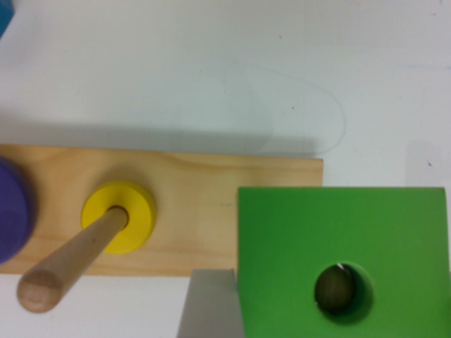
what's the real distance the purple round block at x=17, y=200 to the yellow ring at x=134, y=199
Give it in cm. 7 cm
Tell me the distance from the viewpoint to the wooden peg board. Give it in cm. 30 cm
